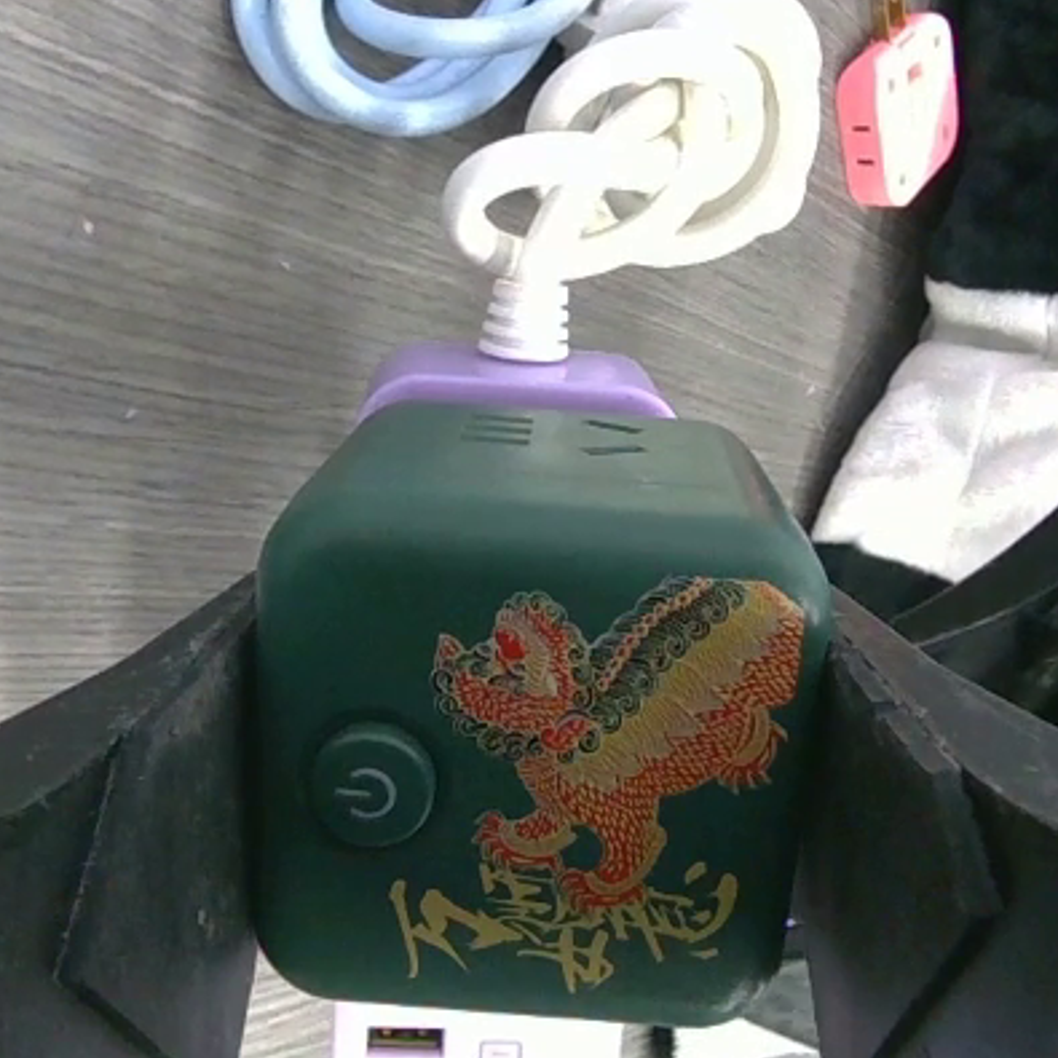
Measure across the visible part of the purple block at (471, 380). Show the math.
Actual size ≈ 4.3 cm
Endpoints: (373, 381), (649, 379)
Apparent size = √((649 − 373)² + (381 − 379)²) = 276 px
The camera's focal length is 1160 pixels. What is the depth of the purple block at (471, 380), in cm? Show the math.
Depth = focal length × actual size ÷ apparent size = 1160 × 4.3 ÷ 276 = 18.1 cm
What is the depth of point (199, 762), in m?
0.11
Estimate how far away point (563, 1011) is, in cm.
11.8
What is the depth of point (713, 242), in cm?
19.2
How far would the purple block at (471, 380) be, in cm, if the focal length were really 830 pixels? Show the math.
Depth = focal length × actual size ÷ apparent size = 830 × 4.3 ÷ 276 = 12.9 cm
